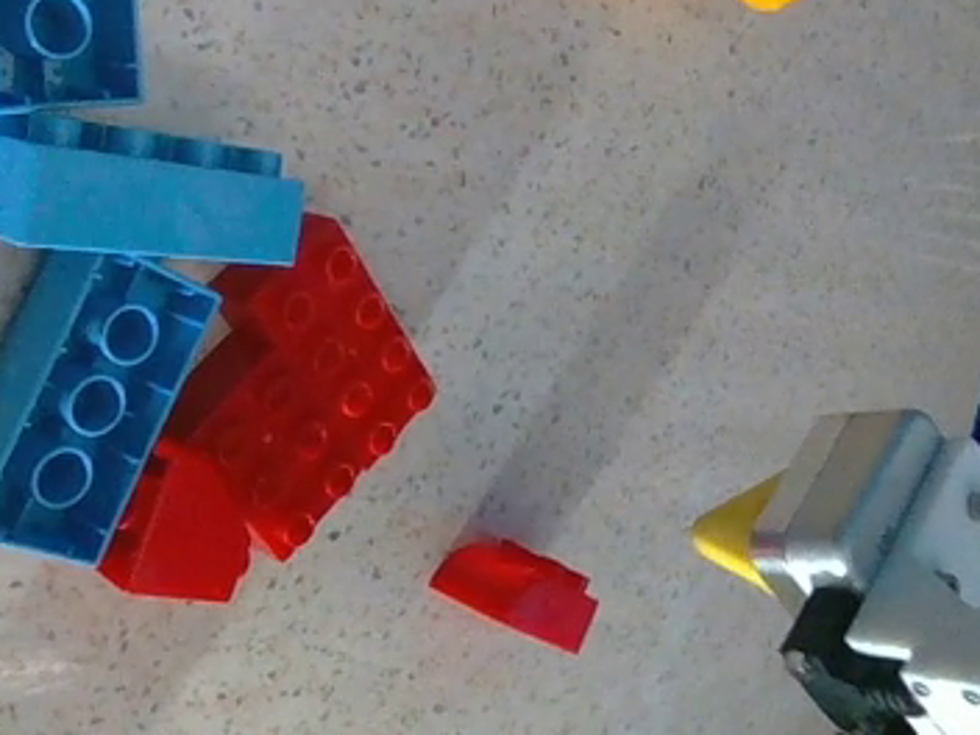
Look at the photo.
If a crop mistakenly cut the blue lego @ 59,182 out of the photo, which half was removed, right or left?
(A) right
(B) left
B
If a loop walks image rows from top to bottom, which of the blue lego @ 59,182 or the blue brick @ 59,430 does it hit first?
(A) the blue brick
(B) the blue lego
B
